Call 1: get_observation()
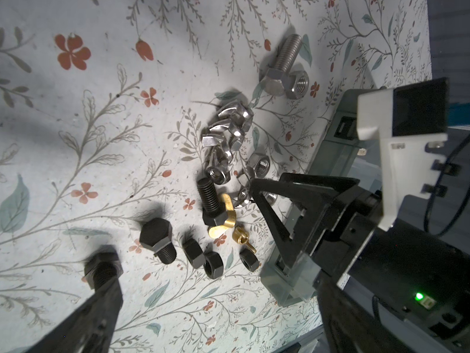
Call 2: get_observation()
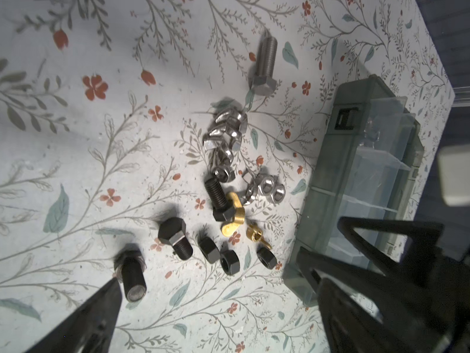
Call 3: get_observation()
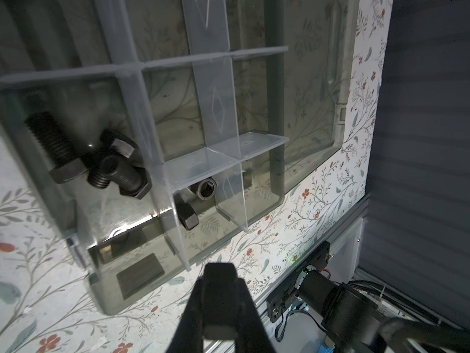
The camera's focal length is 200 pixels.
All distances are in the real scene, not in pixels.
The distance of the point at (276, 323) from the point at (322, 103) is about 40.8 cm.
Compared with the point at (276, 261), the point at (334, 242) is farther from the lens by 14.6 cm.
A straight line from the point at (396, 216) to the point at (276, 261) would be 39.8 cm long.
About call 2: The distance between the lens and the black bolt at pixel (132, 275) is 15.1 cm.
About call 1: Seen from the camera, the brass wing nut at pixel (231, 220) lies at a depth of 20.3 cm.
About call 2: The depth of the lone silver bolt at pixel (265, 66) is 20.5 cm.
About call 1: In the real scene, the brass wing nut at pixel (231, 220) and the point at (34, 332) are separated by 17.2 cm, point to point.
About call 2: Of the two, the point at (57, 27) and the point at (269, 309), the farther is the point at (269, 309).
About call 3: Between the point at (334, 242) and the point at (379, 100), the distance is 33.0 cm.
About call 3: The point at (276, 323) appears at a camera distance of 42.3 cm.
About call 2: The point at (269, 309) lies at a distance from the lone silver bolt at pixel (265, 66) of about 31.7 cm.
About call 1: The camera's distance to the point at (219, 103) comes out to 17.0 cm.
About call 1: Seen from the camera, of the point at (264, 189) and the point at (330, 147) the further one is the point at (330, 147).
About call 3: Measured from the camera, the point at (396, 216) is 55.2 cm away.
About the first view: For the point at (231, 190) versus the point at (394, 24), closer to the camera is the point at (231, 190).
